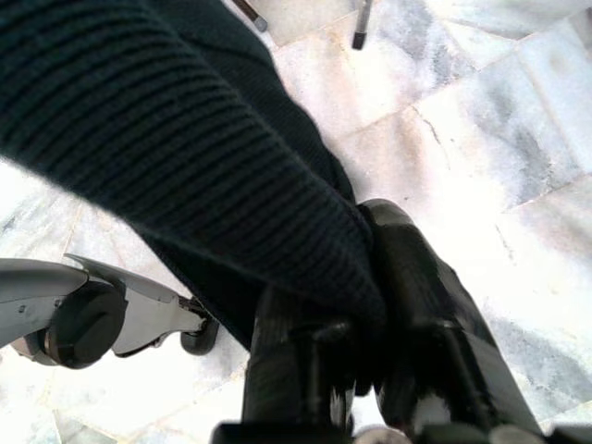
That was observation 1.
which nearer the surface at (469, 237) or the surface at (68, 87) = The surface at (68, 87)
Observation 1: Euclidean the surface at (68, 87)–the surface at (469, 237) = 718 millimeters
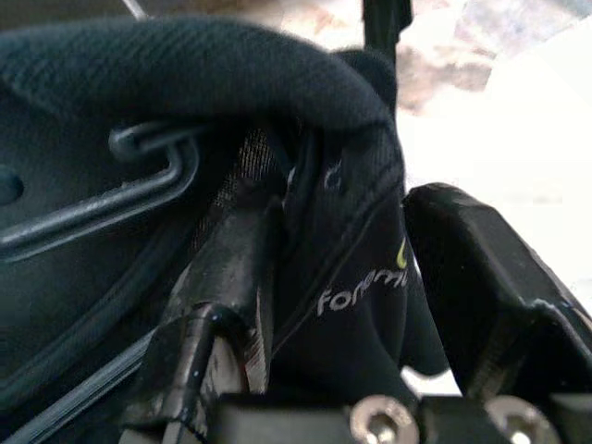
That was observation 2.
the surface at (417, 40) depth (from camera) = 912 millimeters
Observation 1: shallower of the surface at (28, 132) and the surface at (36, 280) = The surface at (28, 132)
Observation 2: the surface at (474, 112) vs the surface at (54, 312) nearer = The surface at (54, 312)
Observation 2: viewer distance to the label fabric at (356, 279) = 95 millimeters
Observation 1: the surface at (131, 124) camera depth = 68 millimeters
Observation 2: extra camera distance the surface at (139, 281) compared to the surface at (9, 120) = 33 millimeters
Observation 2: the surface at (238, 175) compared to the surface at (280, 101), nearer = The surface at (280, 101)
